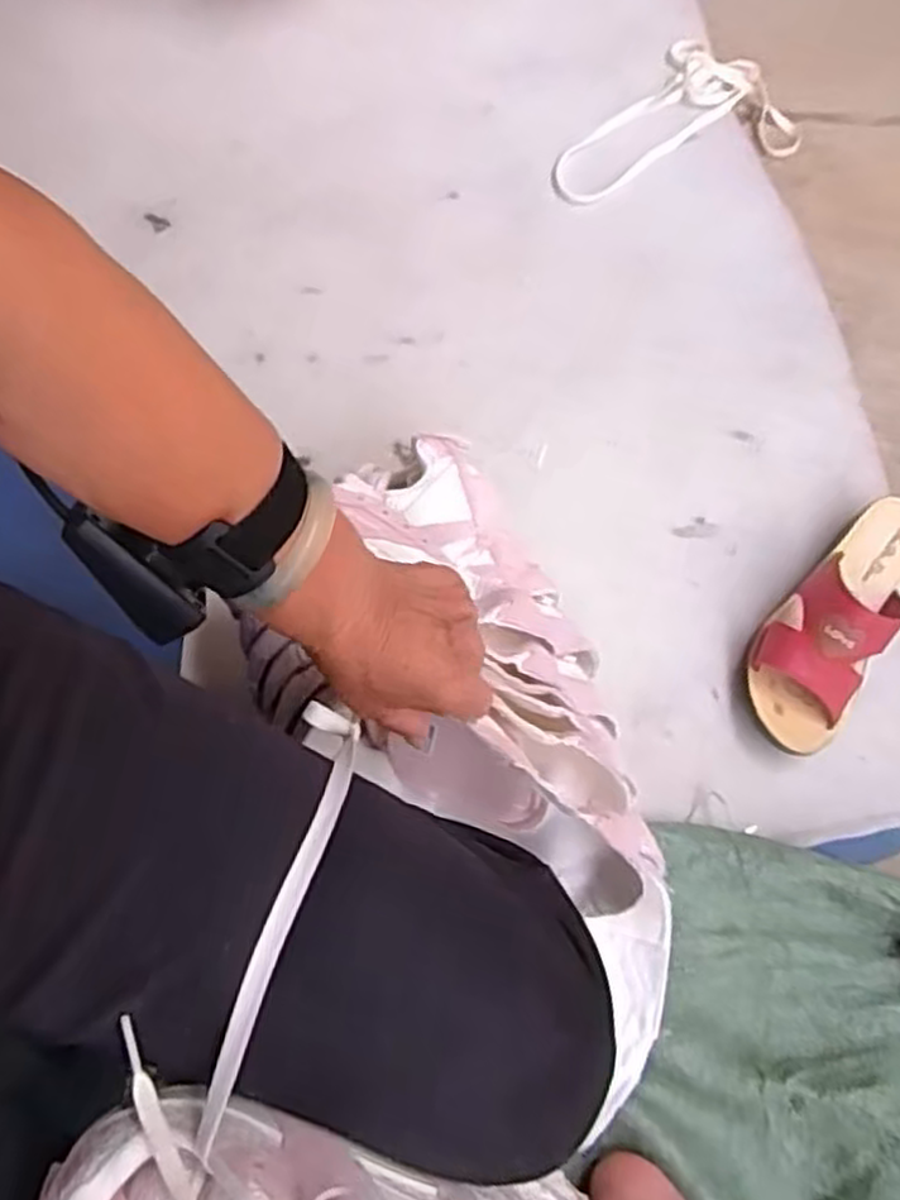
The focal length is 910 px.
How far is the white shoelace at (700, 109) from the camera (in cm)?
86.2
